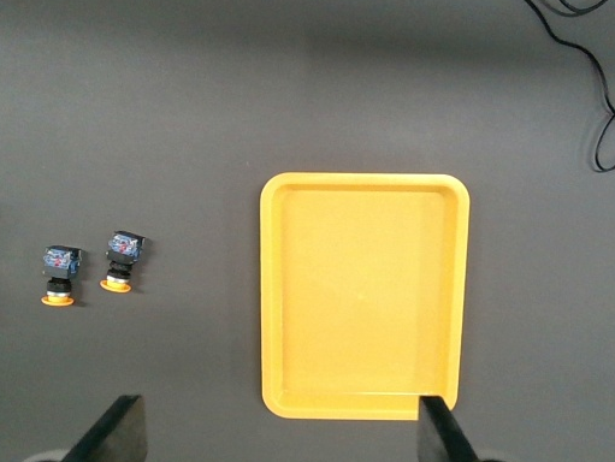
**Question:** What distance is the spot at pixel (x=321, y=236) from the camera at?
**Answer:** 62.5 cm.

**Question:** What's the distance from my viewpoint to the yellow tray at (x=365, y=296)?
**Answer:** 63.4 cm.

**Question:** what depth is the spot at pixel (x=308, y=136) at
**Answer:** 61.4 cm.

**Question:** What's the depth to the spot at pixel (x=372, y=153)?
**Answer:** 61.4 cm.

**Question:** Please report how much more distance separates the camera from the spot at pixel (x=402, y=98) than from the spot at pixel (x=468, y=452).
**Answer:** 49.1 cm.

